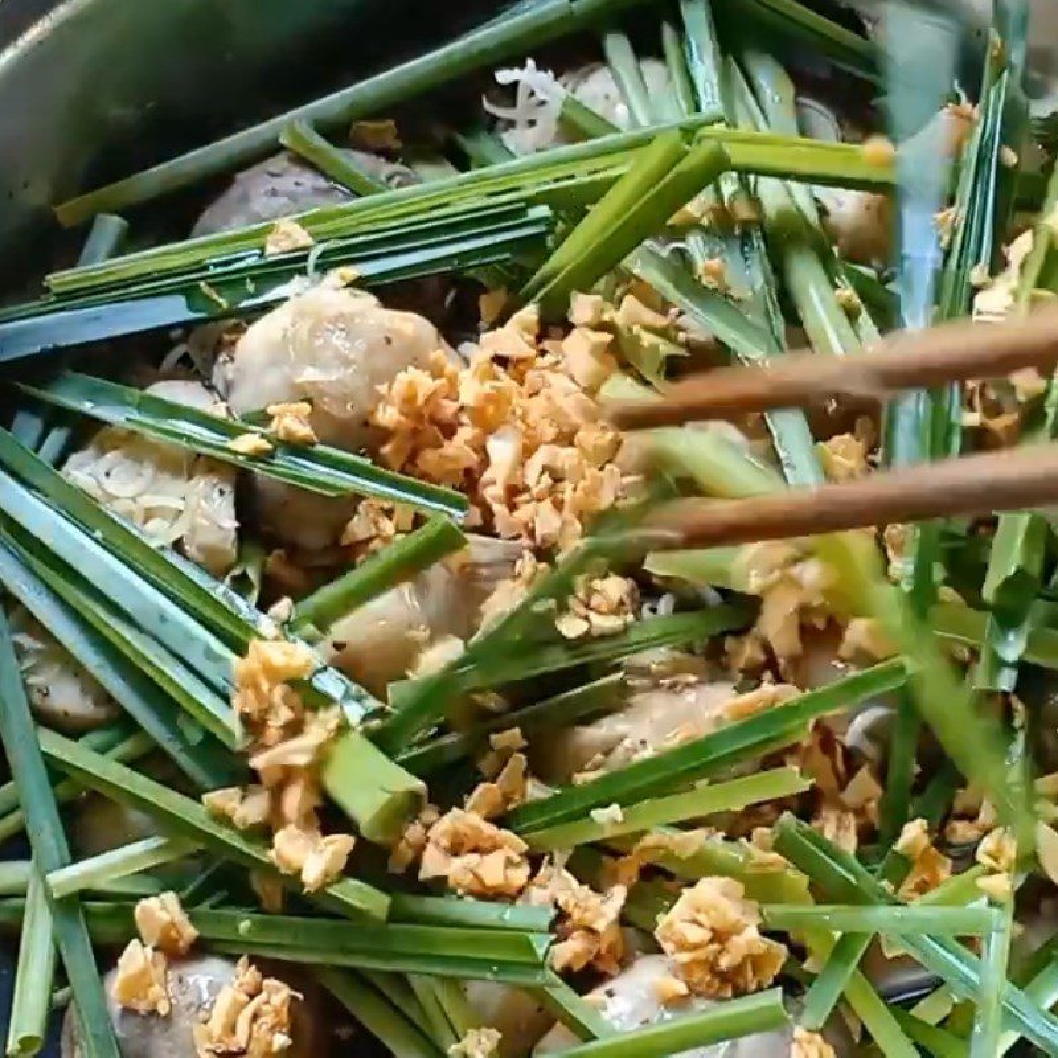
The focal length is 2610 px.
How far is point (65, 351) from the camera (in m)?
0.42
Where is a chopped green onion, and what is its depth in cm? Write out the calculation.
Position in the image: (191, 819)
Edges: (37, 737), (384, 917)
Size in pixels = sqrt((384 - 37)**2 + (917 - 737)**2) = 391 px
Real size ~ 5.8 cm
Distance from the camera = focal length * real size / size in pixels = 2610 * 5.8 / 391 = 38.7 cm
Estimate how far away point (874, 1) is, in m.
0.45
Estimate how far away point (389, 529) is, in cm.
40.1
